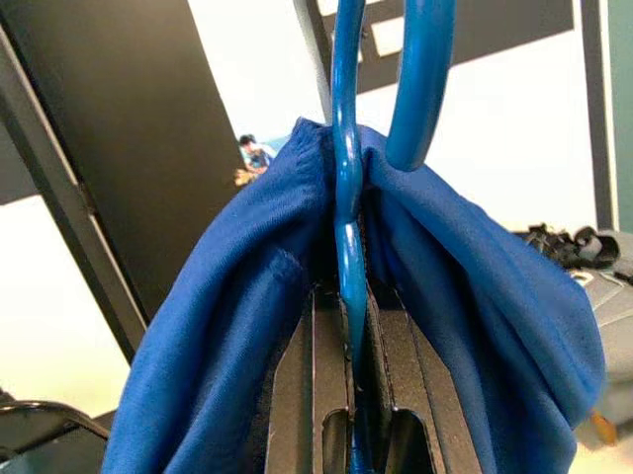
### How far does the camera sit from the point at [448, 197] in millimeters? A rough figure will do. Number only.
95

### From this vantage point, how far off is the point at [281, 289] in millimeters? A rough figure will do. Number only.
92

### Estimate the distance from the camera to the point at [531, 456]. Give it in millimeters. A rough figure will do. Number only.
97

### I'd like the distance from the camera to the point at [288, 233]. Give it in millimeters. A rough figure will do. Number only.
97

### How far away does the point at [343, 302] sit from the point where this was shot in millimeters? A rough figure will do. Number only.
86

### Is the camera more than 200 mm away from the point at [497, 299]? Reply YES or NO.
NO.

### does the camera sit more than 180 mm from the point at [133, 446]
Reply YES or NO.
NO.

